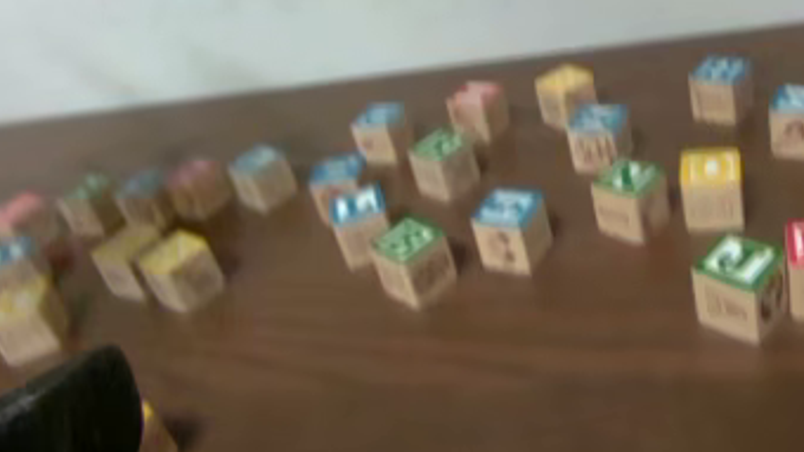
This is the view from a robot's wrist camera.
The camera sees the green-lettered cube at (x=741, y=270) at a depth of 12.7 in.
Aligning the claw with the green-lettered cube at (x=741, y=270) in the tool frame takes 3.8 in to the right and 4.6 in down.
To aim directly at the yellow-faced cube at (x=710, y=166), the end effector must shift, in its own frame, down.
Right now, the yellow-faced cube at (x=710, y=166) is 12.5 in from the gripper tips.
